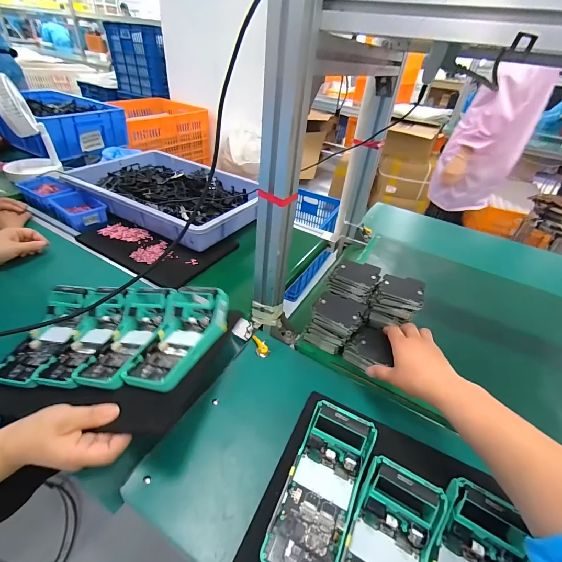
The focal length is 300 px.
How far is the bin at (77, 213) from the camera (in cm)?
88.5
